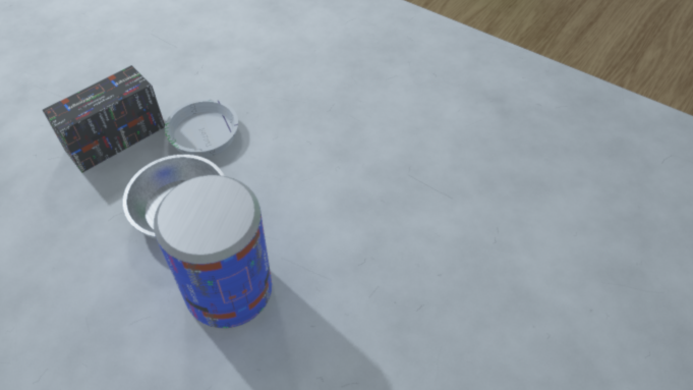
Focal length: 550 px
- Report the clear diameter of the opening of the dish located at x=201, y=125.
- 67 mm
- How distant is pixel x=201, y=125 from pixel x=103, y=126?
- 99 mm
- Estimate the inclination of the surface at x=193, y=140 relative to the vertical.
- 90 deg
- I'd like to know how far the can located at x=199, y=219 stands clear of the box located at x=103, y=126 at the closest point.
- 163 mm
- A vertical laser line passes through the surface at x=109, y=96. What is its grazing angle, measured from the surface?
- 90 deg
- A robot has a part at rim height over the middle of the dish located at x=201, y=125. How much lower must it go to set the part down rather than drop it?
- 11 mm
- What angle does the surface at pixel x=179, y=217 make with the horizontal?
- 0 deg
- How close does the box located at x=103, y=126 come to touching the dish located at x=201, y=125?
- 6 mm
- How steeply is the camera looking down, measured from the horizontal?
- 52 deg
